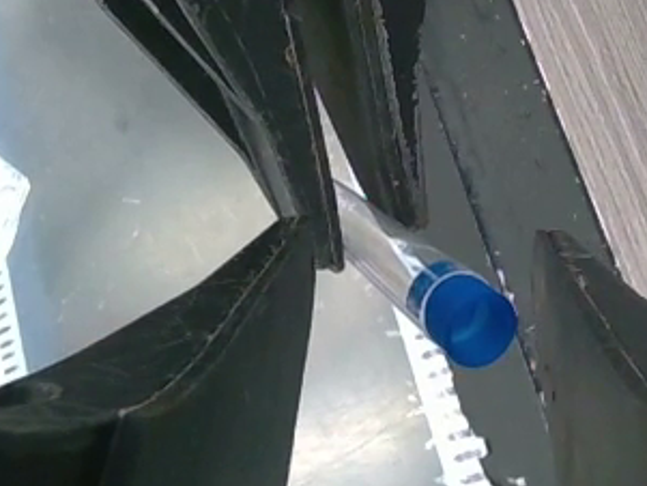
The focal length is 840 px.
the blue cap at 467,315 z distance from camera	13.0 cm.
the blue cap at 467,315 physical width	1.5 cm.
